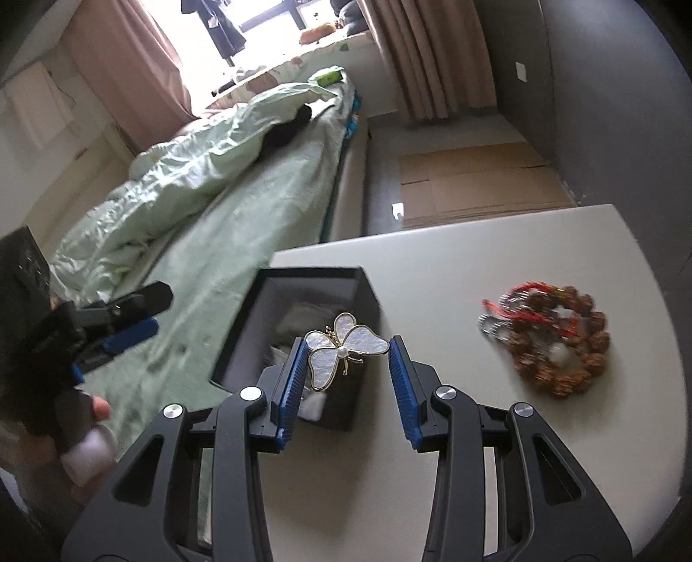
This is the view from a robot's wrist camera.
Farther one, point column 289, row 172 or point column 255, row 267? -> Point column 289, row 172 lies farther out.
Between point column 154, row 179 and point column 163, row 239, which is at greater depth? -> Point column 154, row 179 is more distant.
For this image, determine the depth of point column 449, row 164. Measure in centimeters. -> Approximately 105.2 centimetres.
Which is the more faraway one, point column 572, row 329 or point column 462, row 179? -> Point column 462, row 179, I'd say.
